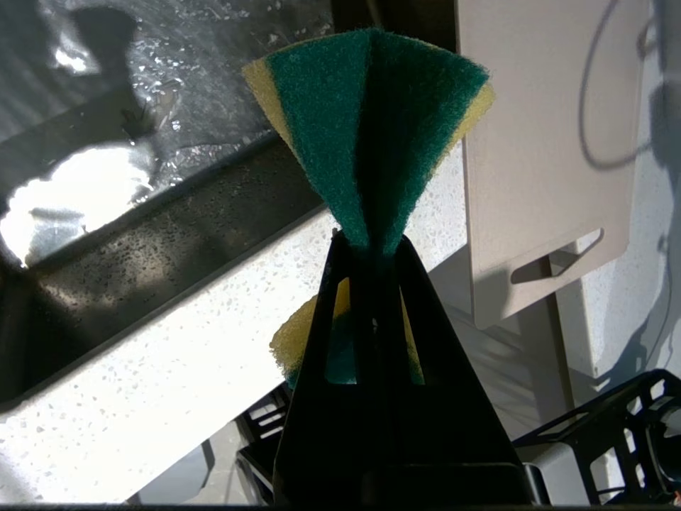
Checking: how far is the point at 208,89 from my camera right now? 47.1 cm
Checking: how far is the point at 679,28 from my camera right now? 46.8 cm
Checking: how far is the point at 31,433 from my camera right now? 25.7 cm
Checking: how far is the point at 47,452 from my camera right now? 26.4 cm
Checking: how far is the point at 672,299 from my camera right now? 64.0 cm
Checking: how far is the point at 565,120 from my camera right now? 44.6 cm
